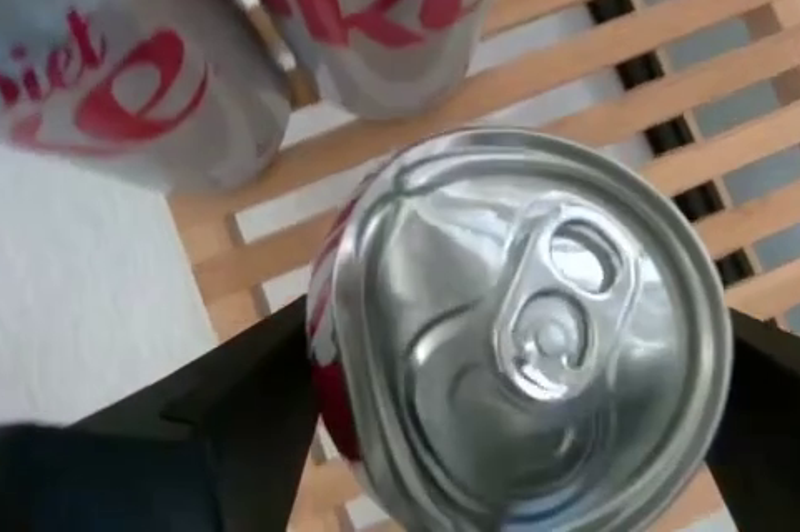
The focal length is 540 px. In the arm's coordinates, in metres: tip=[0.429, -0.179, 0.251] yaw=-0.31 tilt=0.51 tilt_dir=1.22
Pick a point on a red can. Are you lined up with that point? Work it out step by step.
Red can: pixel (519, 325)
Where the gripper would land: (496, 323)
Gap right in the image ≈ -0.001 m
Gap up in the image ≈ 0.001 m
Image right, in the arm's axes = (cos(yaw), sin(yaw)) = (cos(-0.31), sin(-0.31)) = (0.952, -0.305)
Image up, in the arm's axes = (-sin(yaw), cos(yaw)) = (0.305, 0.952)
Move = gap right * image right + gap up * image up = -0.001 * (0.952, -0.305) + 0.001 * (0.305, 0.952) = (-0.001, 0.001) m
Goal = tip + move = (0.429, -0.179) + (-0.001, 0.001) = (0.428, -0.178) m
Distance to move = sqrt((-0.001)^2 + 0.001^2) = 0.001 m
Lined up (within 0.02 m)? 0.001 < 0.02, so yes
